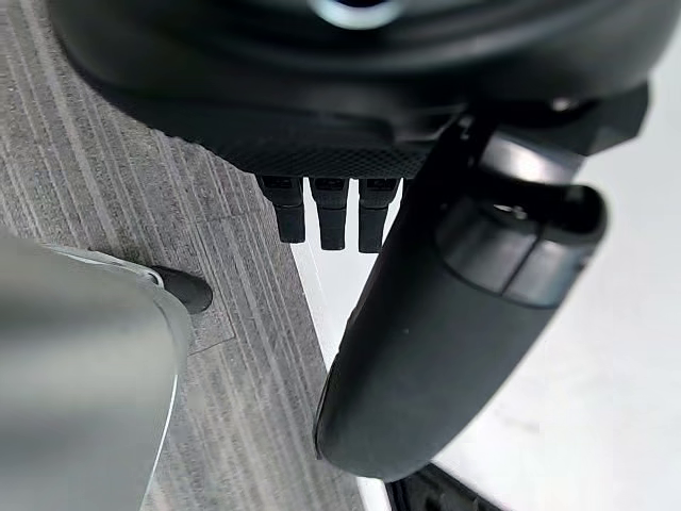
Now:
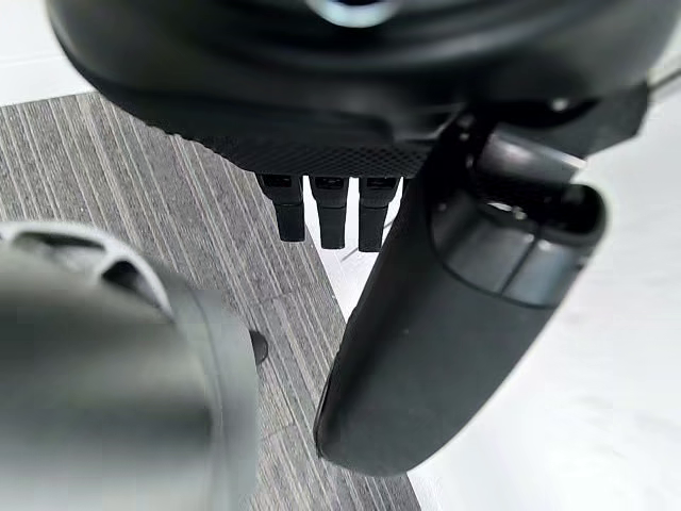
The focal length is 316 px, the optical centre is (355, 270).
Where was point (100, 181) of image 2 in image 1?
[37, 64]
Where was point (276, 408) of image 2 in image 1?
[218, 322]
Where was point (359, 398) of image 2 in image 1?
on the gripper
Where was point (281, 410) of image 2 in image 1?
[223, 325]
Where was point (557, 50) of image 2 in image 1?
on the gripper
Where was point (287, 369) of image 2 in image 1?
[232, 288]
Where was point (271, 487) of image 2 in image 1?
[209, 391]
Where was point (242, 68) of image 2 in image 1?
on the gripper
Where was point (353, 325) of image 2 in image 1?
on the gripper
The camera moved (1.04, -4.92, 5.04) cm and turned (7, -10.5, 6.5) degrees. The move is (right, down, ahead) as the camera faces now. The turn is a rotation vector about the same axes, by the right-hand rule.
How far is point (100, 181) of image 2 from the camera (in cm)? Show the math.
Match in image 1: (37, 64)
Lens distortion: too large to triangulate
Depth ~ 53.5 cm
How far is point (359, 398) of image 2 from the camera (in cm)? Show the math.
Match in image 1: it moves with the camera, so can't triangulate
Depth ~ 7.0 cm
